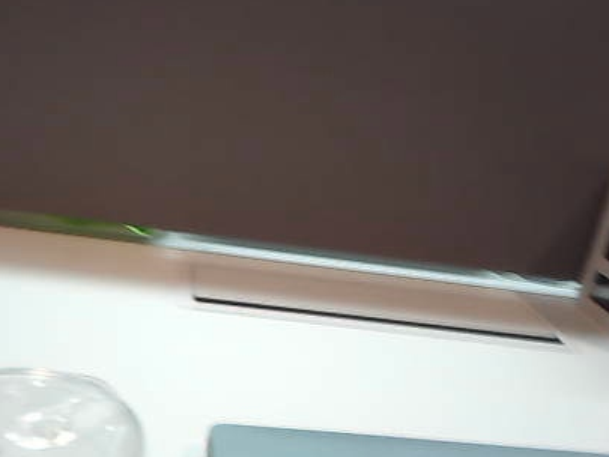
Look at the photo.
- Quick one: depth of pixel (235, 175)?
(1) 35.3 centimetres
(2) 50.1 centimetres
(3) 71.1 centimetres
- 3
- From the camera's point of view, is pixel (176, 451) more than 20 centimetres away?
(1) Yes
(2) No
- 1
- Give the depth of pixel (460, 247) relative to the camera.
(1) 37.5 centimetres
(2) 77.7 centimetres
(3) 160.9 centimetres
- 2
